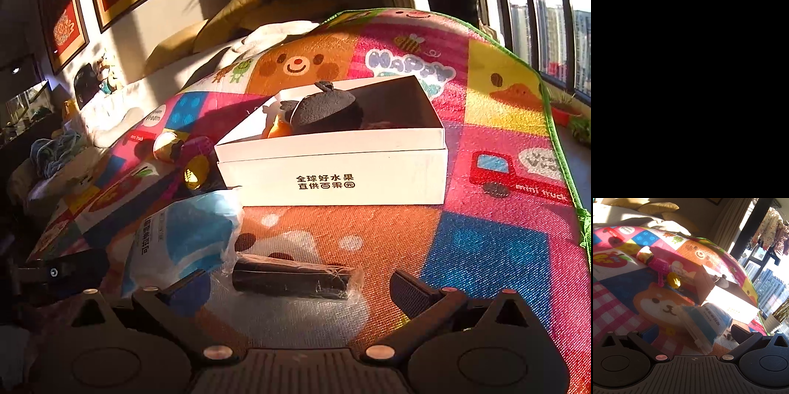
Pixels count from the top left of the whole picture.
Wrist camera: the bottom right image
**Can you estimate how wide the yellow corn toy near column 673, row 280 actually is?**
Close to 3.4 centimetres.

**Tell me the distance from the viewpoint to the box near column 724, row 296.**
The camera is 28.2 centimetres from the box near column 724, row 296.

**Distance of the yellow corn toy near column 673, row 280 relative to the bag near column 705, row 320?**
Around 15.4 centimetres, point to point.

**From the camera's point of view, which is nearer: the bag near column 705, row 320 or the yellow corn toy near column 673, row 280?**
Looks like the bag.

